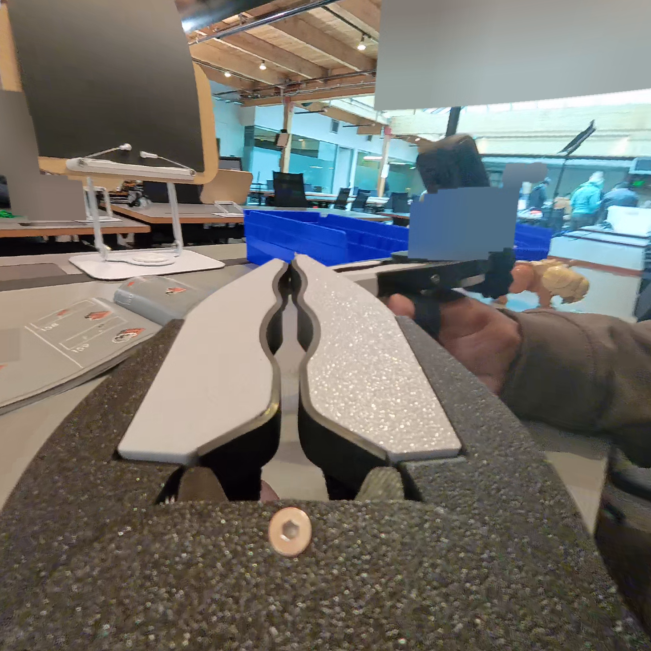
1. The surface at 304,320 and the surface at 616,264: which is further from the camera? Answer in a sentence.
Comparing the surface at 304,320 with the surface at 616,264, the object at greater depth is the surface at 616,264.
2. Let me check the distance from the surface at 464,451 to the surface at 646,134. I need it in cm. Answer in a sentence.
Going straight from the surface at 464,451 to the surface at 646,134 covers 699.6 cm.
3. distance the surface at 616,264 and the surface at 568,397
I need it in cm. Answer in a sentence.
The Euclidean distance from the surface at 616,264 to the surface at 568,397 measures 174.6 cm.
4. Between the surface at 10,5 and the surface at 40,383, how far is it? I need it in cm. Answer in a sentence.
The surface at 10,5 lies at a distance from the surface at 40,383 of about 55.9 cm.
